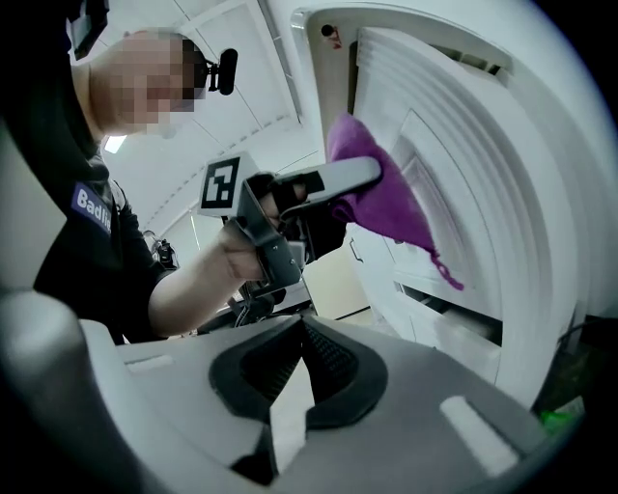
(1) Say the depth of the cloth at [381, 198]. Use a full sentence.
Solution: The camera sees the cloth at [381, 198] at a depth of 0.12 m.
(2) What's the range from the camera to pixel [366, 319]? Use a full sentence.
Solution: The estimated depth of pixel [366, 319] from the camera is 0.96 m.
(3) What depth would a depth sensor at the camera report for pixel [349, 152]? Use a full sentence.
Solution: The camera is separated from pixel [349, 152] by 0.13 m.
(4) Measure the straight-line distance from the cloth at [381, 198] to pixel [390, 231]. Use a full sentence.
Solution: The Euclidean distance from the cloth at [381, 198] to pixel [390, 231] measures 0.03 m.
(5) So how far away from us is pixel [392, 288] in this picture? Use a full sentence.
Solution: The camera's distance to pixel [392, 288] comes out to 0.39 m.
